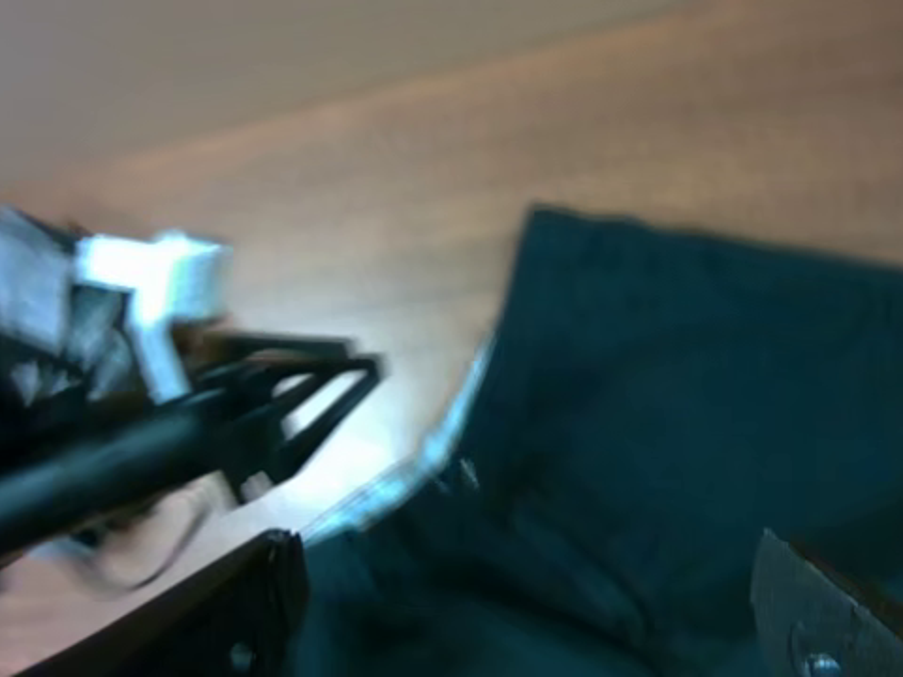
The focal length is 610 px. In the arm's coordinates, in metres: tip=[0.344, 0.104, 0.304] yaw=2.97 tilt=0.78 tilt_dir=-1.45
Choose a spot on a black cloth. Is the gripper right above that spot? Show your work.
Black cloth: at (742, 388)
Spot straight below the gripper: (668, 539)
Offset right in the image ≈ 0.053 m
Offset up in the image ≈ 0.093 m
Image right, in the arm's axes = (cos(yaw), sin(yaw)) = (cos(2.97), sin(2.97)) = (-0.985, 0.171)
Image up, in the arm's axes = (-sin(yaw), cos(yaw)) = (-0.171, -0.985)
Move = offset right × image right + offset up × image up = 0.053 × (-0.985, 0.171) + 0.093 × (-0.171, -0.985) = (-0.068, -0.083) m
Target = tip + move = (0.344, 0.104) + (-0.068, -0.083) = (0.276, 0.021) m
Length of the move = √((-0.068)² + (-0.083)²) = 0.107 m
Lined up (within 0.02 m)? 0.107 ≥ 0.02, so no
